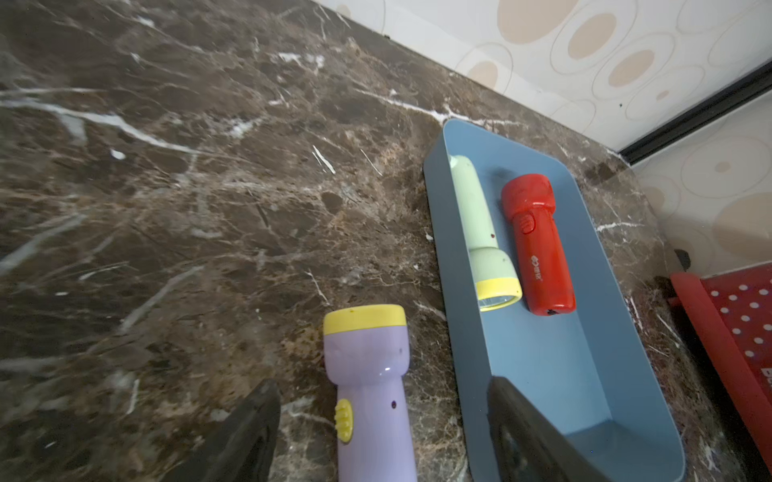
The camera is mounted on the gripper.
Operator: If the pale green flashlight at pixel <497, 283> rolls and bumps the lilac flashlight at pixel <366, 332>, does the lilac flashlight at pixel <366, 332> get pushed left or right as the camera sees it?
Robot: left
Operator: Copying the photo's arrangement of the pale green flashlight at pixel <497, 283> and the lilac flashlight at pixel <366, 332> onto a shelf, which side would the pale green flashlight at pixel <497, 283> occupy, left or right?
Robot: right
